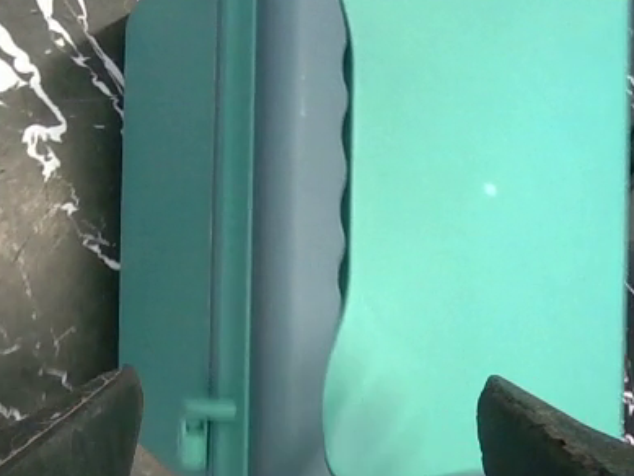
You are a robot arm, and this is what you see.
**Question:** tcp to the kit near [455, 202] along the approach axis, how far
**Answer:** Approx. 0.064 metres

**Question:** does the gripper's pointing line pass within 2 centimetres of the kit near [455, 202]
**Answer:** No

